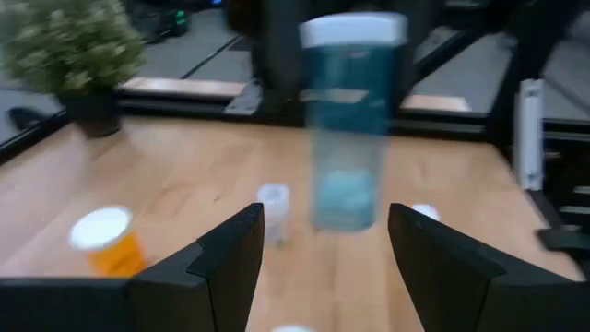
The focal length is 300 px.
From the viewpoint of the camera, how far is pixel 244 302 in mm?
83

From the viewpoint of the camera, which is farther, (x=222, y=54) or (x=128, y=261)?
(x=222, y=54)

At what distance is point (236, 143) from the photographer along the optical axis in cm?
47.6

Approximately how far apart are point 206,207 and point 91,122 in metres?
0.269

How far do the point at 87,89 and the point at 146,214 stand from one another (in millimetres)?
204

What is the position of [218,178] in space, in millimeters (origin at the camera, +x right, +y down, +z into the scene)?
(-107, 12, 404)

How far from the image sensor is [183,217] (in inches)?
13.65

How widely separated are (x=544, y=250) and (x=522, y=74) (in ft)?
0.803

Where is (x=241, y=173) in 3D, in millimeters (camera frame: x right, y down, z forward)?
(-76, 6, 412)

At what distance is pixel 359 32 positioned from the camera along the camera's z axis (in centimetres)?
9.7

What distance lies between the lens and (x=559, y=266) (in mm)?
292

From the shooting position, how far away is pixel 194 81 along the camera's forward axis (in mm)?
677

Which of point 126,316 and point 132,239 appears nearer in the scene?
point 126,316

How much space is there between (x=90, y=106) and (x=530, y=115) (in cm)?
63.1

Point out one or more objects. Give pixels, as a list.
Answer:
- bottle [348,138]

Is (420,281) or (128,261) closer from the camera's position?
(420,281)

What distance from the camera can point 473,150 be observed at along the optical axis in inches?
18.08

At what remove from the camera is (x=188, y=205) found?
1.189 feet
